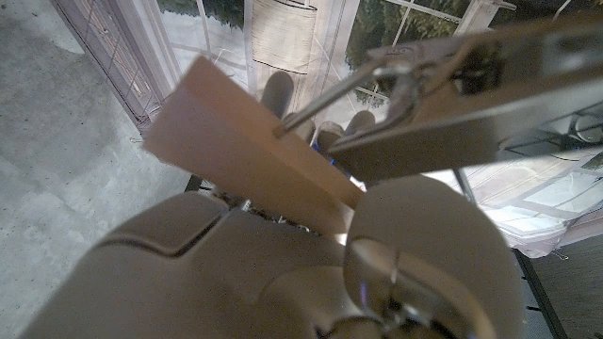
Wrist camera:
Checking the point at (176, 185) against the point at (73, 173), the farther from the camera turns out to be the point at (176, 185).
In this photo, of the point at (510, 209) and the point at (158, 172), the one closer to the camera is the point at (510, 209).
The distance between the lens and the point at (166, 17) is 15.9 inches.
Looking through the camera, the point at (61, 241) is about 24.3 inches away.
